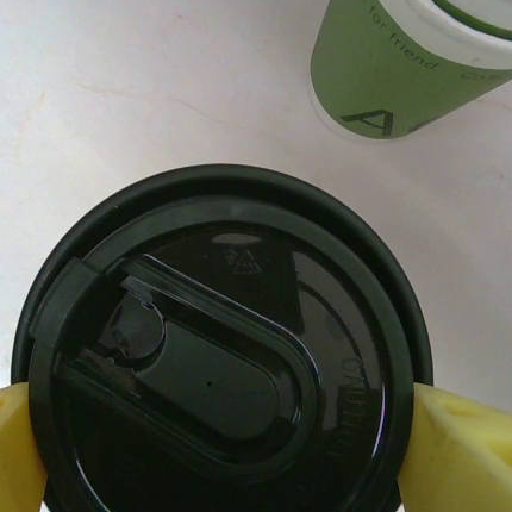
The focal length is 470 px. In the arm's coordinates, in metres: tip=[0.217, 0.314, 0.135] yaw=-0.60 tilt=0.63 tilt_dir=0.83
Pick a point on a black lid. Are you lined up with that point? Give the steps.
Black lid: pixel (219, 350)
Spot straight below the gripper: (223, 411)
Error right in the image ~ -0.003 m
Error up in the image ~ 0.013 m
Image right, in the arm's axes = (cos(yaw), sin(yaw)) = (cos(-0.60), sin(-0.60)) = (0.825, -0.565)
Image up, in the arm's axes = (-sin(yaw), cos(yaw)) = (0.565, 0.825)
Move = error right * image right + error up * image up = -0.003 * (0.825, -0.565) + 0.013 * (0.565, 0.825) = (0.005, 0.012) m
Goal = tip + move = (0.217, 0.314) + (0.005, 0.012) = (0.222, 0.326) m
Length of the move = sqrt(0.005**2 + 0.012**2) = 0.013 m
Lined up (within 0.02 m)? 0.013 < 0.02, so yes
